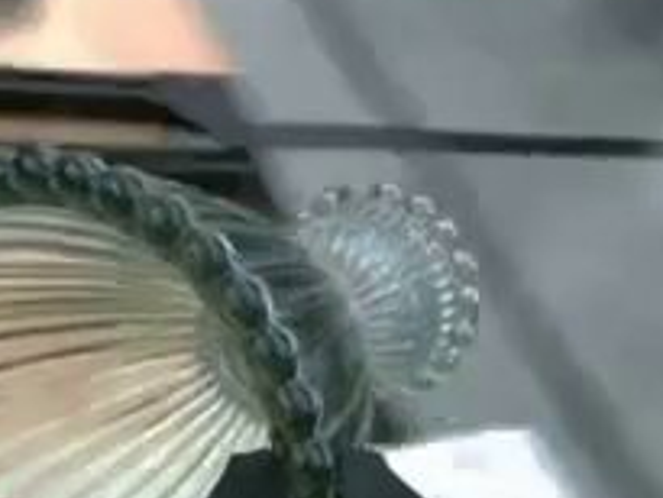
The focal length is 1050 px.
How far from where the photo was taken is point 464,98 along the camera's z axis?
99.48 inches

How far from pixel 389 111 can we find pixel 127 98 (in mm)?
1801

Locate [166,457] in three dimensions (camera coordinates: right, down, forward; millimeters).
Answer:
(-23, 29, 140)

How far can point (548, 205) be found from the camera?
241.7cm

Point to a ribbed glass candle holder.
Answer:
[108,405]

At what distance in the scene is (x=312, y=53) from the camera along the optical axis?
234.8 centimetres

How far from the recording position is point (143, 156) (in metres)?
0.551

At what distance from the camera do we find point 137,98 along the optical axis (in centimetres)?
57.3

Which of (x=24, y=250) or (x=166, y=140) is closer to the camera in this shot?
(x=24, y=250)

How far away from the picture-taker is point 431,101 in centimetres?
244.6

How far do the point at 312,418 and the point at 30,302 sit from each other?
55 mm

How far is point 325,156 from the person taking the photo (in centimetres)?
212.9

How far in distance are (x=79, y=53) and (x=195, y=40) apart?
0.293 feet

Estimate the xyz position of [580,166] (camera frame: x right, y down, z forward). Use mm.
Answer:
(584, -192, 2599)

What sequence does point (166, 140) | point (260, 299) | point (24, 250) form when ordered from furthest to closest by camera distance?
point (166, 140)
point (24, 250)
point (260, 299)

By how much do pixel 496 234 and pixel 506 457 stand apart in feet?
6.373

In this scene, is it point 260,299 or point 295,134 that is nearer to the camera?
point 260,299

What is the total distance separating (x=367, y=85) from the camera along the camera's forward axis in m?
2.372
